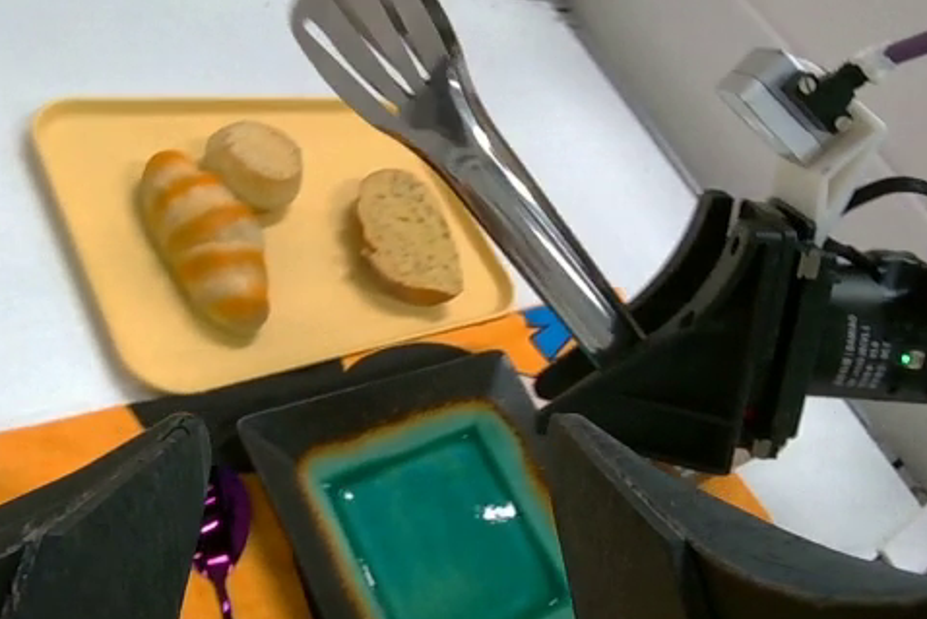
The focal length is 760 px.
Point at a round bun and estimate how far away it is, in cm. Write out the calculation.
Location: (256, 160)
Edge pixels: (221, 131), (296, 195)
Apparent span = sqrt((296 - 221)^2 + (195 - 131)^2) = 99 px
True span ≈ 6.3 cm
Depth = focal length * true span / apparent span = 760 * 6.3 / 99 = 48.4 cm
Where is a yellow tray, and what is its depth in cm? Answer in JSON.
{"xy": [94, 140], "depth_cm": 48.2}
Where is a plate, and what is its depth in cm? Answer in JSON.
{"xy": [404, 480], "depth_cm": 45.0}
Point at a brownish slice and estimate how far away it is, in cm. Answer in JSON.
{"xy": [408, 241], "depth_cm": 53.7}
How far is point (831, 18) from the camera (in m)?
0.76
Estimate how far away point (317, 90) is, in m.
0.62
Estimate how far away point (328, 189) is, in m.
0.56
